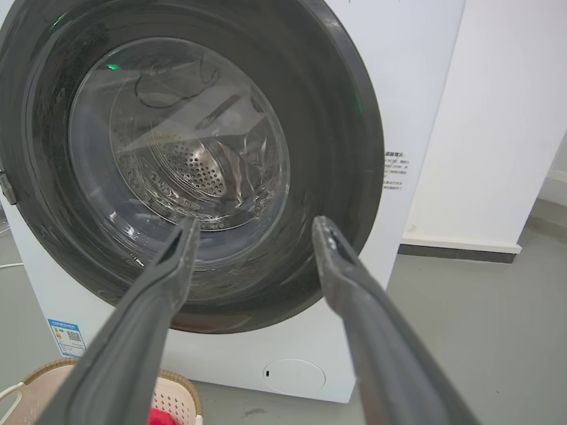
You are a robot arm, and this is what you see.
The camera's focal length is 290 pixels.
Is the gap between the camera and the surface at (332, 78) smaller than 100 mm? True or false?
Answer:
False.
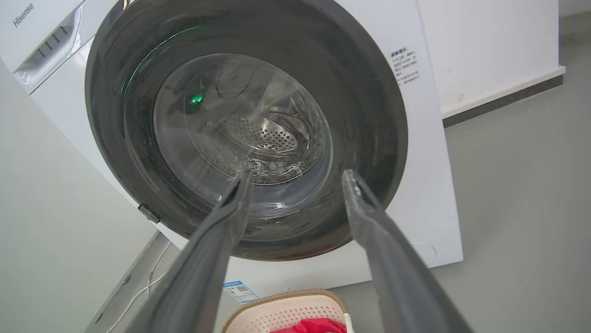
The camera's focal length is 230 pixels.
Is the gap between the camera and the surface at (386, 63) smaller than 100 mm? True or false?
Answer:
False.
